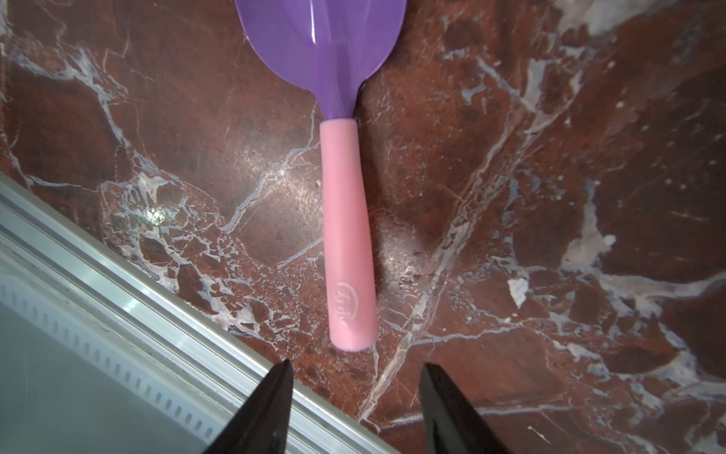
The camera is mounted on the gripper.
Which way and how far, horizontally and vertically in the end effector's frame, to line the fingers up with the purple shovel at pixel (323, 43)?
left by 0.014 meters, then up by 0.105 meters
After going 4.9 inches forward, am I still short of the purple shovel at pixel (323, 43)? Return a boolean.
false
